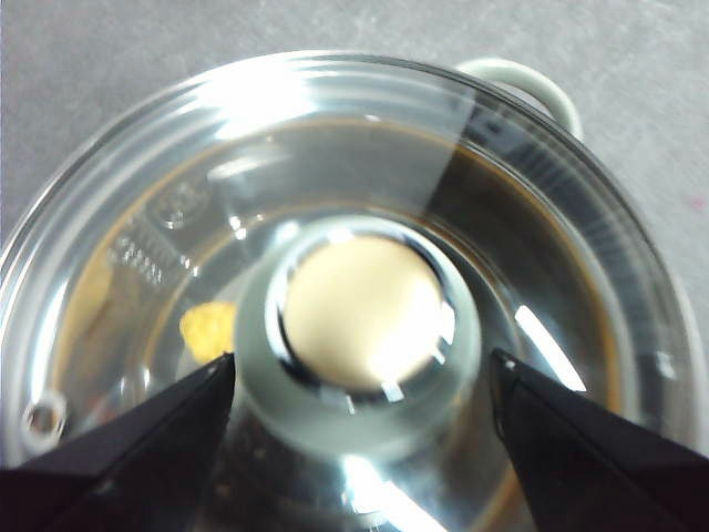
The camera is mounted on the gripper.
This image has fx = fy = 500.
fingers -> the lid: lateral, vertical, depth?
a. 7.4 centimetres to the right, then 1.0 centimetres up, then 9.3 centimetres forward b. 7.4 centimetres to the left, then 1.0 centimetres up, then 9.3 centimetres forward

b.

